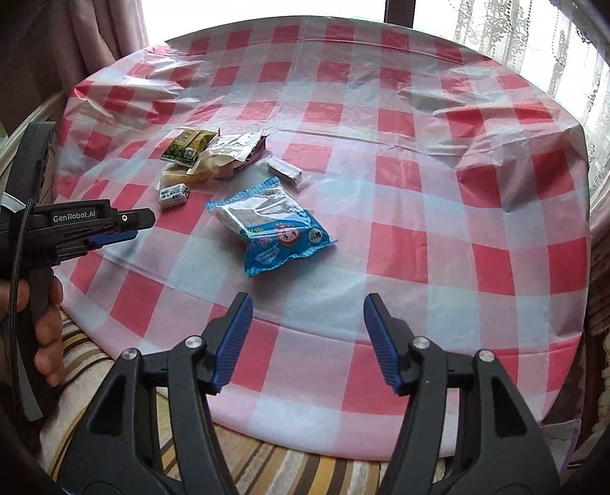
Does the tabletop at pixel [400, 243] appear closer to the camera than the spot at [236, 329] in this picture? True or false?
false
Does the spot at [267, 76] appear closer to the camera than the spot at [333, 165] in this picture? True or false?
false
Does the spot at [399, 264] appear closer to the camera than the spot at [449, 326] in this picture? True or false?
false
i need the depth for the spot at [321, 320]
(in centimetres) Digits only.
16.8
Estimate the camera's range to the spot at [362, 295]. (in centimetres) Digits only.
17.9
